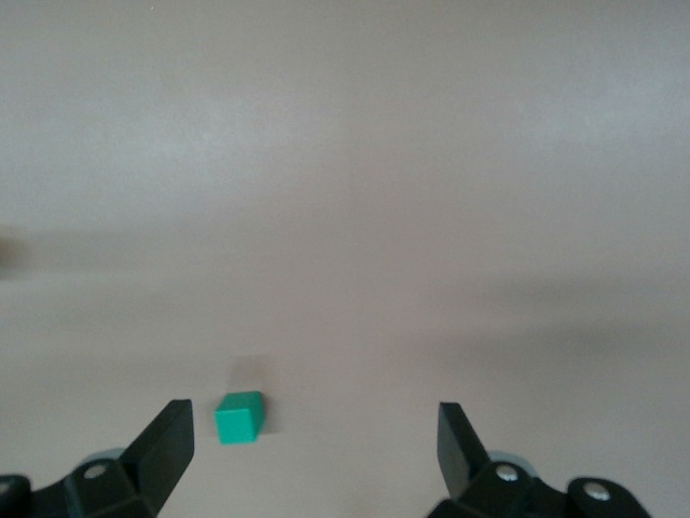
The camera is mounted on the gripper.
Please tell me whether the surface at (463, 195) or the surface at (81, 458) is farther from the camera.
the surface at (81, 458)
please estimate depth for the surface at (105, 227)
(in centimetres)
55.5 cm
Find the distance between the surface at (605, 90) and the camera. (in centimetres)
49.4 cm
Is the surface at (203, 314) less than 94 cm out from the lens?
yes
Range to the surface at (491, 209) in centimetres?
52.5 cm
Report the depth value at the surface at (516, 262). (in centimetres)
53.5 cm
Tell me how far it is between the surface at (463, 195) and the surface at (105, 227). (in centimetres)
47.2 cm
